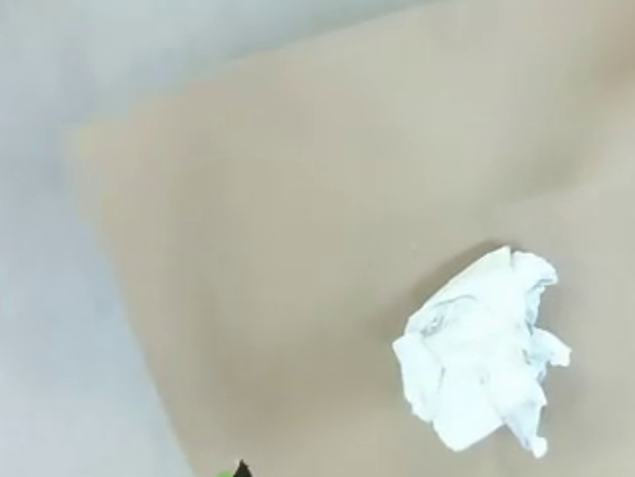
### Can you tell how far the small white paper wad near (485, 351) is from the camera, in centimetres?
20.5 cm from the camera.

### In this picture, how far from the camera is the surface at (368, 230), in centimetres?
Estimated at 24.0 cm.

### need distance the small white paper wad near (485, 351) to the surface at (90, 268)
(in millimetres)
Just about 1056 mm.

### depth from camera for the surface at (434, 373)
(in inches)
Depth: 8.2 in.

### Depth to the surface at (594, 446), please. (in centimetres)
It's about 24.7 cm away.

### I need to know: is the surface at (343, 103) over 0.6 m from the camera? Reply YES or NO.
NO

